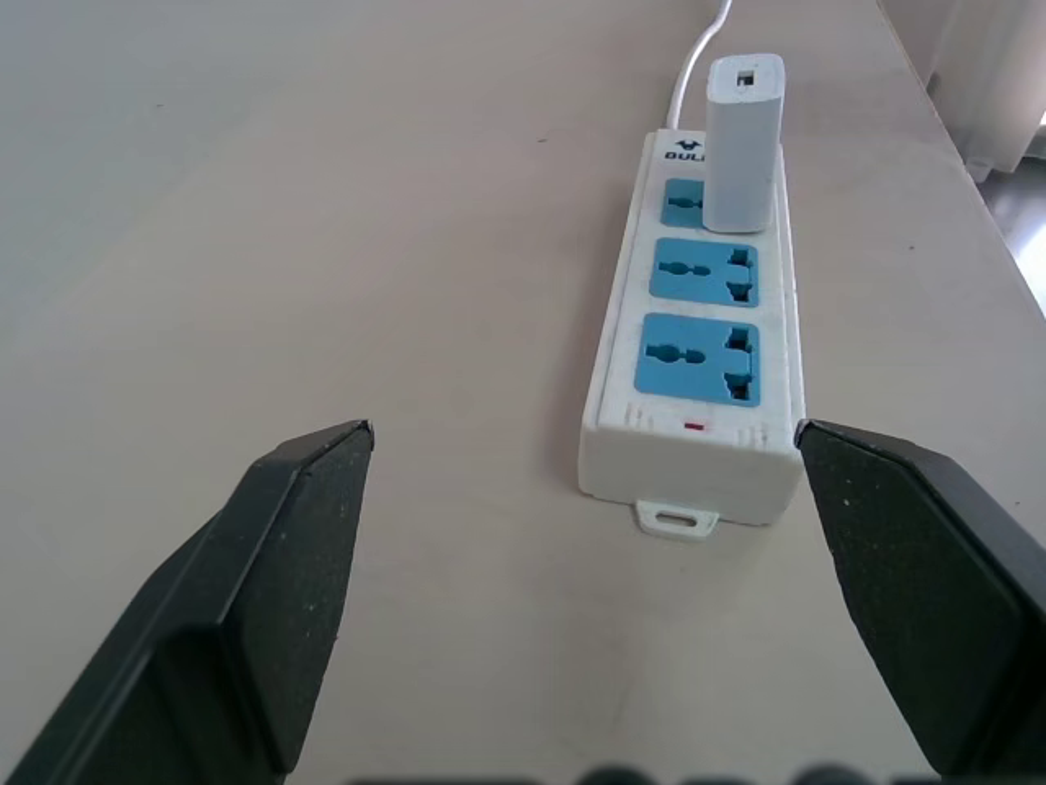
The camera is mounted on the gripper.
To pick up the white charger, how wide is it across? I need it in centimetres. No need to be exact.

2 cm.

Check the length of the white charger. I need it in centimetres. No need to be exact.

5 cm.

What distance separates the white charger from the camera? I need it in centimetres. No need to be exact.

19 cm.

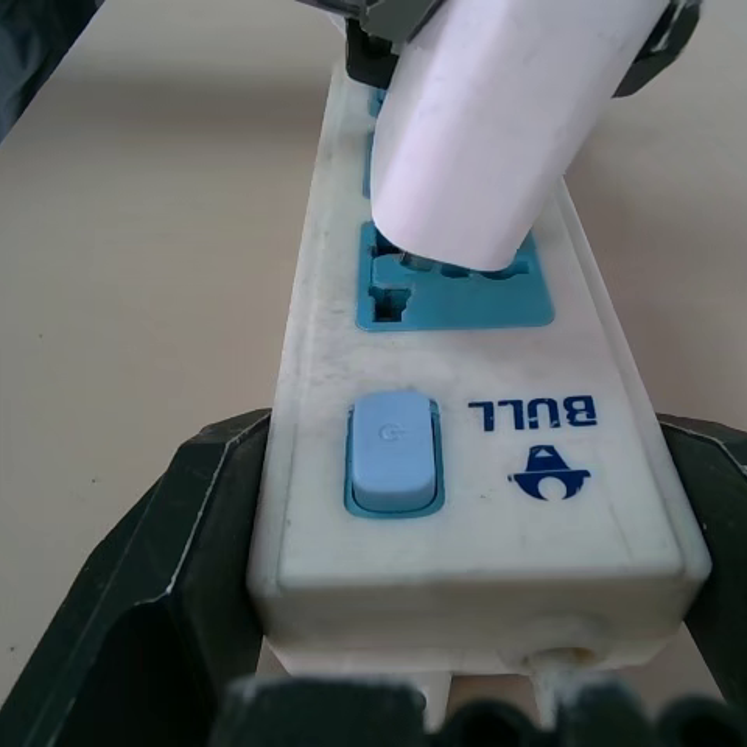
To pick up the blue switch, how wide is it across? I need it in centimetres. No need to be exact.

1 cm.

What distance separates the blue switch from the camera? I need it in centimetres. No need to be exact.

8 cm.

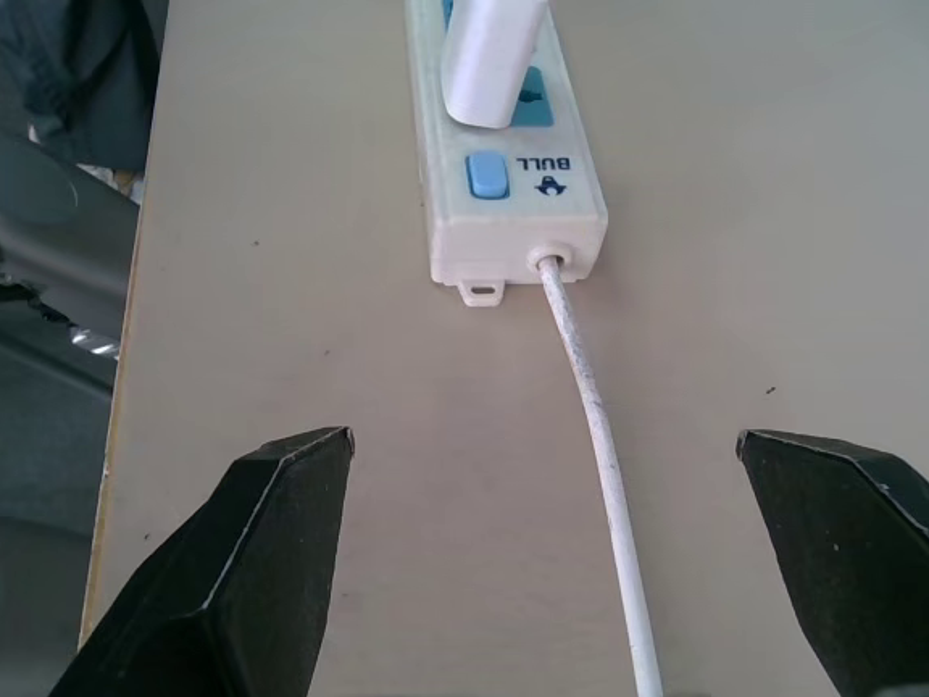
What distance separates the blue switch from the camera? I need it in centimetres. No need to be exact.

20 cm.

